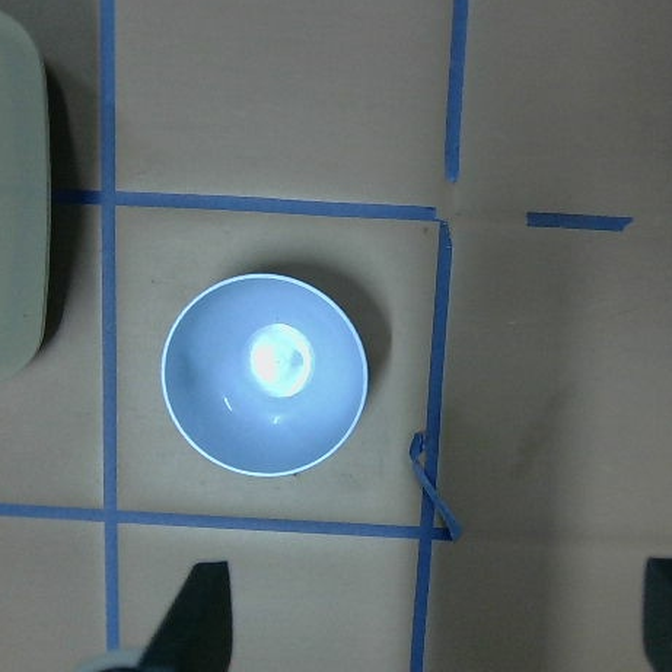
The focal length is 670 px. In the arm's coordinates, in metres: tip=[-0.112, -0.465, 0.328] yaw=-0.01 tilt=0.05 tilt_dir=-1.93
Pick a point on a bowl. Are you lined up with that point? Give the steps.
Bowl: at (263, 359)
Where the gripper would land: (413, 335)
Error right in the image ≈ -0.109 m
Error up in the image ≈ -0.016 m
Image right, in the arm's axes = (cos(yaw), sin(yaw)) = (cos(-0.01), sin(-0.01)) = (1.000, -0.010)
Image up, in the arm's axes = (-sin(yaw), cos(yaw)) = (0.010, 1.000)
Move = error right * image right + error up * image up = -0.109 * (1.000, -0.010) + (-0.016) * (0.010, 1.000) = (-0.109, -0.015) m
Target = tip + move = (-0.112, -0.465) + (-0.109, -0.015) = (-0.221, -0.480) m
Distance to move = sqrt((-0.109)^2 + (-0.015)^2) = 0.110 m
Lined up (within 0.02 m)? 0.110 >= 0.02, so no
